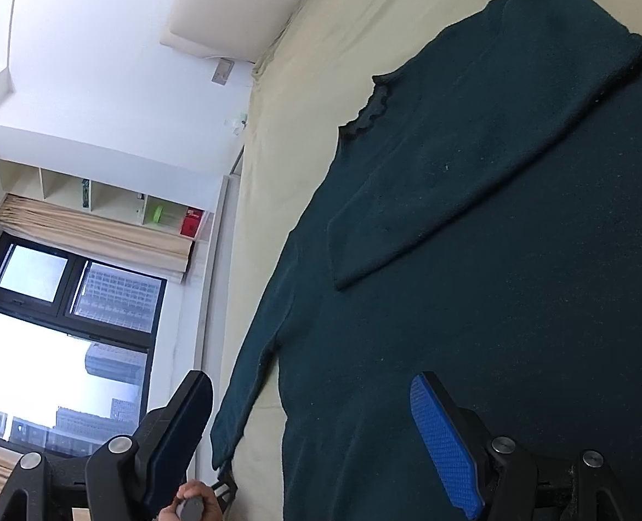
Q: What's the depth of the beige bed sheet at (351, 17) in this frame?
1) 24.7cm 2) 16.3cm 3) 56.7cm 4) 37.4cm
A: 3) 56.7cm
Q: Could you estimate how far the dark green knit sweater at (510, 318) is from the camera?
1) 2.3cm 2) 14.9cm 3) 7.9cm 4) 4.2cm
A: 2) 14.9cm
Q: Verify: the spot at (451, 353) has smaller depth from the camera than the spot at (34, 387).
1) No 2) Yes
A: 2) Yes
Q: Work out which of the spot at (430, 387) and the spot at (331, 360) is closer to the camera.
1) the spot at (430, 387) 2) the spot at (331, 360)
A: 1) the spot at (430, 387)
Q: Pick the farther one: the spot at (422, 418) or the spot at (412, 340).
1) the spot at (422, 418) 2) the spot at (412, 340)
A: 2) the spot at (412, 340)
Q: What is the depth value of the spot at (264, 432)?
1) 52.5cm 2) 25.5cm 3) 36.6cm
A: 3) 36.6cm
